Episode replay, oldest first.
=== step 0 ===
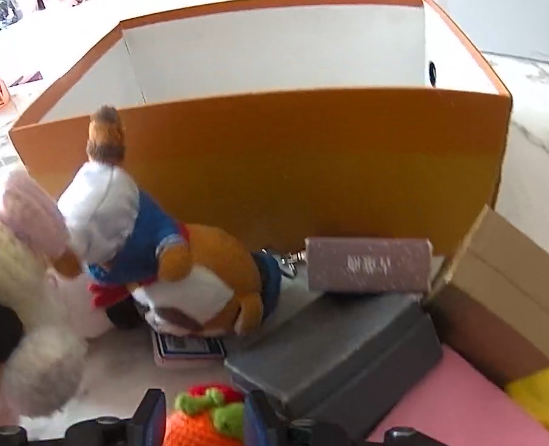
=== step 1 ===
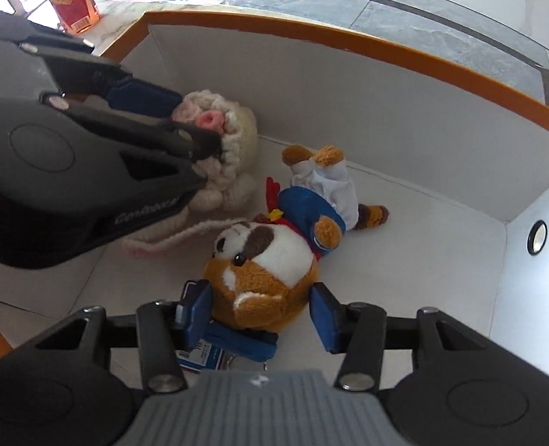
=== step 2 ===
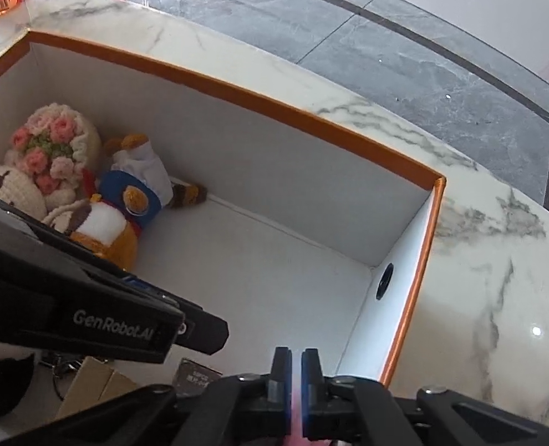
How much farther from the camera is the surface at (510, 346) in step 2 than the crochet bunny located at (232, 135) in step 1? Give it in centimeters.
9.6

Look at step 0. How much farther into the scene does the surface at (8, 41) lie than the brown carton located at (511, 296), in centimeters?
164.6

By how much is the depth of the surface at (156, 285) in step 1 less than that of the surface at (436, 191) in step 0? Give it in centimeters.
3.4

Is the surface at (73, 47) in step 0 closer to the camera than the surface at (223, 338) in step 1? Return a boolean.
False

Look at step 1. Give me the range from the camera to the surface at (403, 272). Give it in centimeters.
18.8

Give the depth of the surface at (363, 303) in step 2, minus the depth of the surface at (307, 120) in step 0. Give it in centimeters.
6.0

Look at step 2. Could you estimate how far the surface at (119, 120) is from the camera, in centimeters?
26.4

